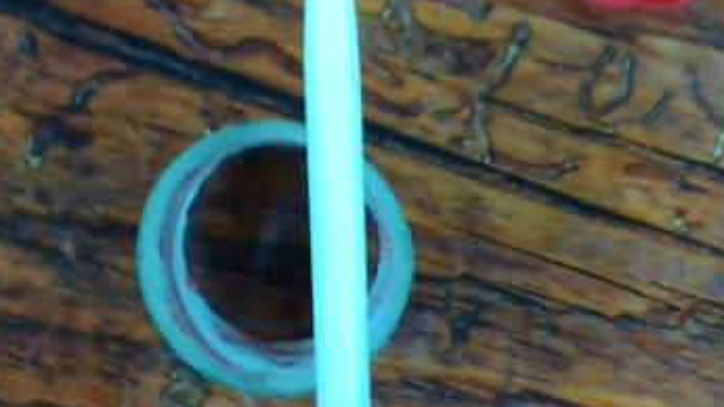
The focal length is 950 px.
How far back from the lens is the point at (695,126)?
354 millimeters.
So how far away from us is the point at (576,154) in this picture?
353 millimeters.
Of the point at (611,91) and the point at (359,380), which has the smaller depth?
The point at (359,380).
